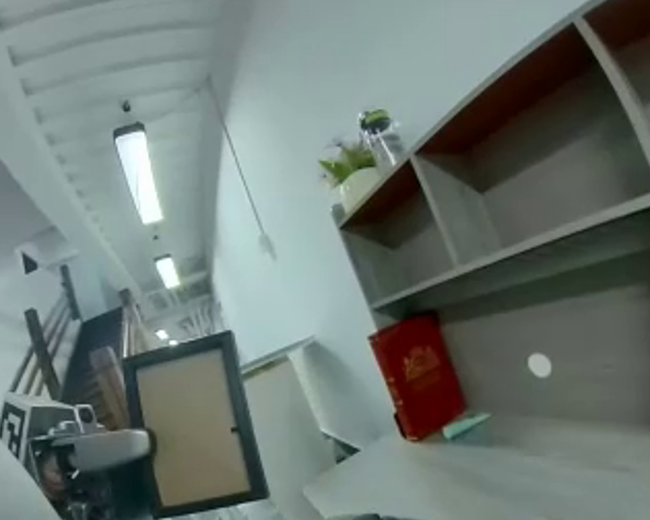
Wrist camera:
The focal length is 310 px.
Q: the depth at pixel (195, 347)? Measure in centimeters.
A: The depth is 26.9 centimeters.
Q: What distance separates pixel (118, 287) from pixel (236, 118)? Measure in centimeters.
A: Straight line: 325.0 centimeters.
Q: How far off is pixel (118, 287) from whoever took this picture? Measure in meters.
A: 3.861 meters.
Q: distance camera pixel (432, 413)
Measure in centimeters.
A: About 60.7 centimeters from the camera.
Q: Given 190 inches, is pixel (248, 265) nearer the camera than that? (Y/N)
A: Y
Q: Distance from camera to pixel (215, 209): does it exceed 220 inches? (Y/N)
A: N
